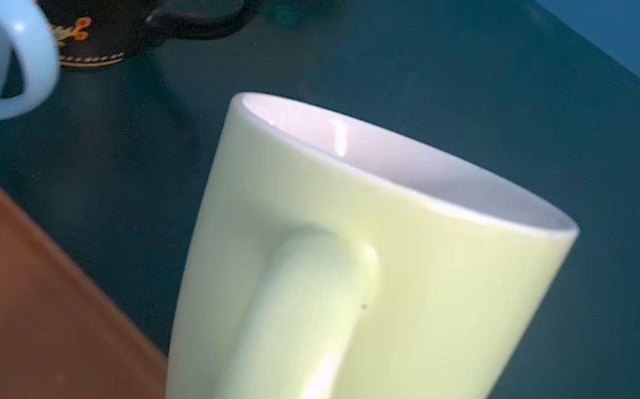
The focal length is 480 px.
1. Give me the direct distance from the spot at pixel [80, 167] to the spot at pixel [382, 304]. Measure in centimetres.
17.4
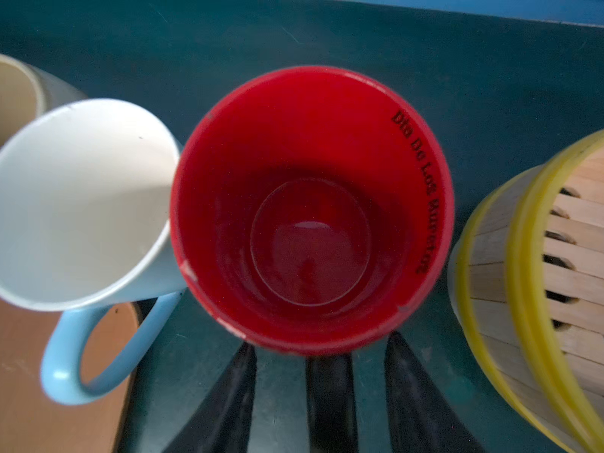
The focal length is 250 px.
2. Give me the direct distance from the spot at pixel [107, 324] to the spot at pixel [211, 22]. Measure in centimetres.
26.2
